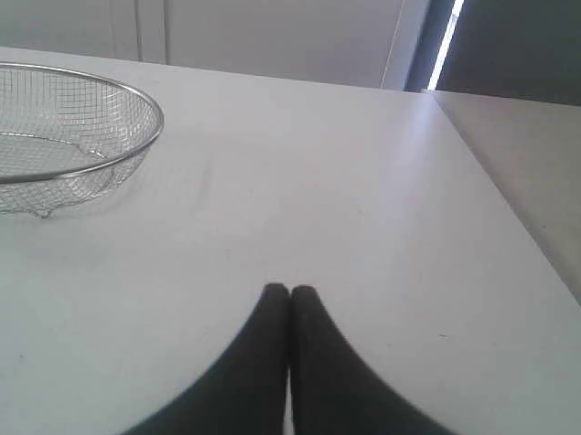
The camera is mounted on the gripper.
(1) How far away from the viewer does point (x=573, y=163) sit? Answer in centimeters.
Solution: It's 56.6 cm away.
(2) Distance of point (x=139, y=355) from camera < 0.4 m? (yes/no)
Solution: Yes.
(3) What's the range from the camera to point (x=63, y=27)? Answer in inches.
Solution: 32.4 in from the camera.
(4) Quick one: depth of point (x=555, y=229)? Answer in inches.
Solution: Roughly 17.4 in.
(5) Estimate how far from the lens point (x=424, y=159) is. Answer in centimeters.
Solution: It's 52.9 cm away.
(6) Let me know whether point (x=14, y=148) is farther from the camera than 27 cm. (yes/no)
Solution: Yes.
